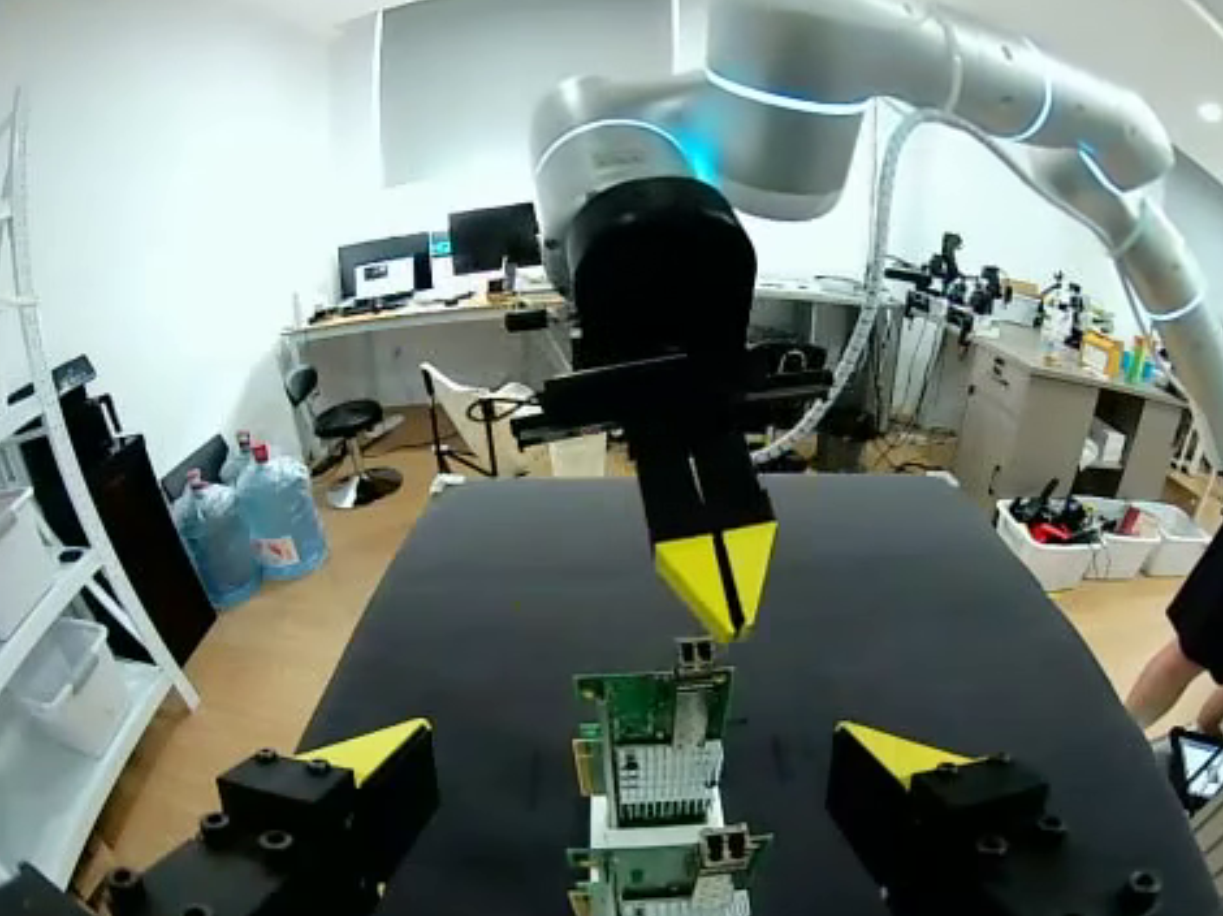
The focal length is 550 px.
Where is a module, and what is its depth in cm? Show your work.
Location: (651, 750)
Opposite edges: (578, 733), (722, 733)
Apparent size = 722 - 578 = 144 px
Actual size ≈ 6.5 cm
Distance = focal length * actual size / apparent size = 550 * 6.5 / 144 = 24.8 cm
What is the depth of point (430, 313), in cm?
216.2
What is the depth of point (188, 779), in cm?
97.0
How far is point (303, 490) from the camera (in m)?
1.691
